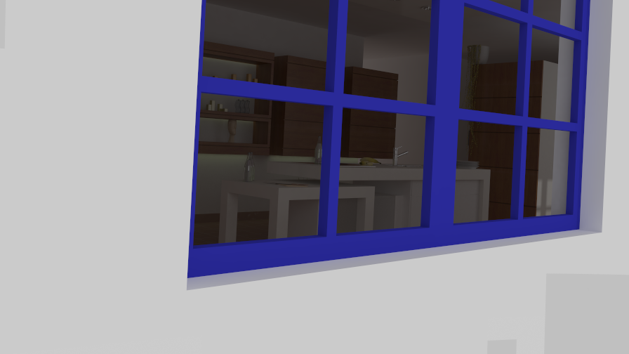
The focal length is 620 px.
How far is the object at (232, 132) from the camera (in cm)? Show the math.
Edges: (232, 119), (232, 142)
Actual size ≈ 26.4 cm
Size in the image = 142 - 119 = 23 px
Depth = focal length · actual size / size in the image = 620 · 26.4 / 23 = 711.7 cm
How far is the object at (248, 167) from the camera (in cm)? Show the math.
Edges: (249, 152), (249, 181)
Actual size ≈ 23.2 cm
Size in the image = 181 - 152 = 29 px
Depth = focal length · actual size / size in the image = 620 · 23.2 / 29 = 496.0 cm
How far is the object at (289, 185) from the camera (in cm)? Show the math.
Edges: (275, 183), (307, 185)
Actual size ≈ 24.4 cm
Size in the image = √((307 - 275)² + (185 - 183)²) = 32 px
Depth = focal length · actual size / size in the image = 620 · 24.4 / 32 = 472.8 cm
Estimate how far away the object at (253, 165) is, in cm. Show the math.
Edges: (253, 153), (253, 181)
Actual size ≈ 22.4 cm
Size in the image = 181 - 153 = 28 px
Depth = focal length · actual size / size in the image = 620 · 22.4 / 28 = 496.0 cm
